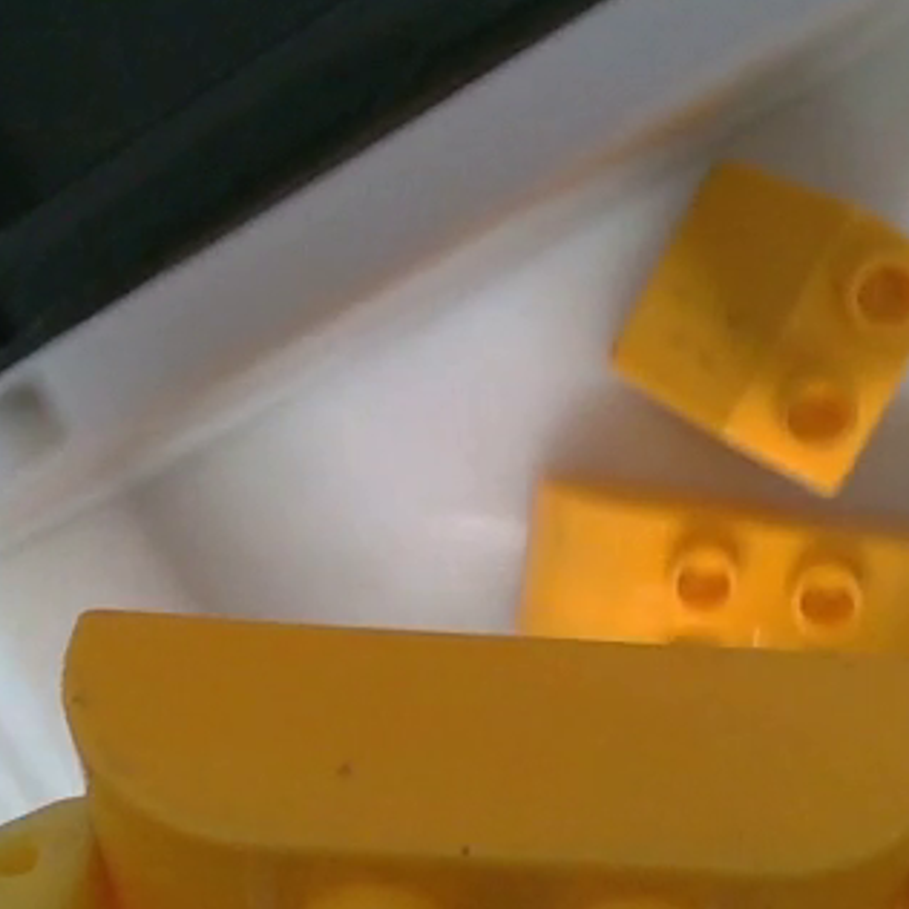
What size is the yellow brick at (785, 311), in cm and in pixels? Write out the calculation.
Actual size ≈ 3.2 cm
Edge pixels: (716, 436), (845, 205)
Apparent size = √((845 − 716)² + (436 − 205)²) = 265 px
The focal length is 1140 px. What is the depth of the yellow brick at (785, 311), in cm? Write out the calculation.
Depth = focal length × actual size / apparent size = 1140 × 3.2 / 265 = 13.8 cm
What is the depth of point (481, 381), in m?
0.170
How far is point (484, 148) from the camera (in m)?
0.092
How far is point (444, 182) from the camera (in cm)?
9.2
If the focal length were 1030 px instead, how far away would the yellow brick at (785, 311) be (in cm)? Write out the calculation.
Depth = focal length × actual size / apparent size = 1030 × 3.2 / 265 = 12.4 cm
